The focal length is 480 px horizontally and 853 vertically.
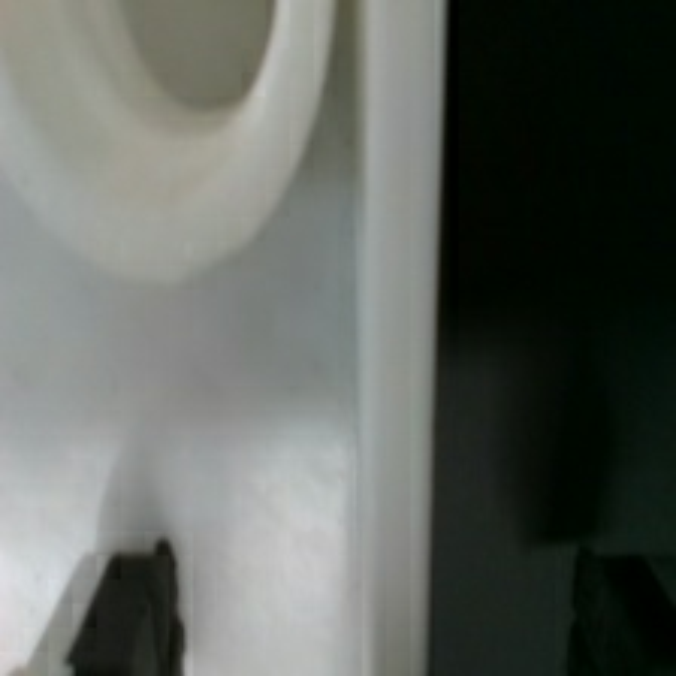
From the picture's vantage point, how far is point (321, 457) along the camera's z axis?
0.290 ft

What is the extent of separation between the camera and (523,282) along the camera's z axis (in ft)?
0.27

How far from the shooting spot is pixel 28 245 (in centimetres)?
7.6

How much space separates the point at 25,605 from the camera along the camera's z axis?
0.09 m

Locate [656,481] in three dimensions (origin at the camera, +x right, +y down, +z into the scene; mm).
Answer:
(61, 16, 94)

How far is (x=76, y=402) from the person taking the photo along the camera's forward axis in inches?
3.30

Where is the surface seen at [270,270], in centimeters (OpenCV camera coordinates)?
(-1.2, -0.6, 8.0)

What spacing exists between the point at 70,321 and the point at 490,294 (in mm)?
72

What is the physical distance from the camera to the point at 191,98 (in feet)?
0.24

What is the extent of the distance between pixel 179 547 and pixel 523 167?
73 mm

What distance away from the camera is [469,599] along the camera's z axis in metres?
0.10

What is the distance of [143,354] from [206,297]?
0.01 metres

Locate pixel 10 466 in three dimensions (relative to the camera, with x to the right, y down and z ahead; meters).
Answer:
(-0.059, 0.013, 0.085)

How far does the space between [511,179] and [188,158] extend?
5.1 centimetres

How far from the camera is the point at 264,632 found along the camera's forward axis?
0.10m

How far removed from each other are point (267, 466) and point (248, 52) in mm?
41

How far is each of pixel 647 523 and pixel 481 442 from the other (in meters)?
0.04

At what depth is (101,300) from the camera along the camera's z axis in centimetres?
8.0
